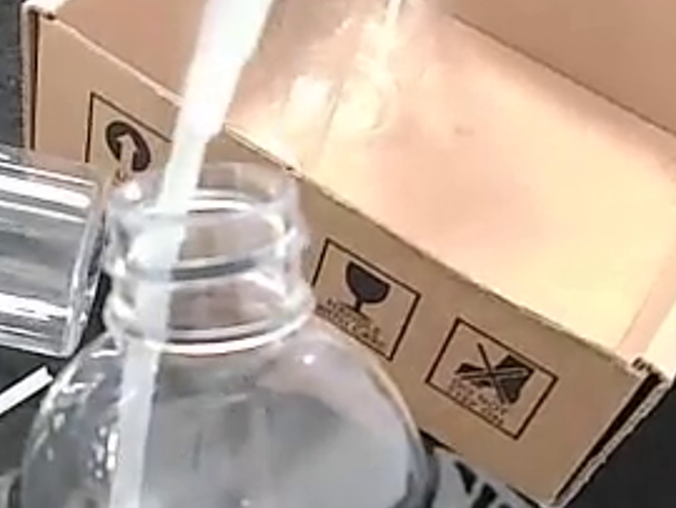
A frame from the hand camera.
Comparing how far pixel x=649, y=354 and pixel x=664, y=28 are from the camera, the nearer is pixel x=649, y=354.
Of pixel x=68, y=176 and pixel x=547, y=33, the shallower in depth is pixel x=68, y=176.
Pixel x=517, y=351 appears at a camera distance of 9.0 in.
Measured point to point, pixel x=547, y=33 and pixel x=83, y=91 are 6.6 in apart.
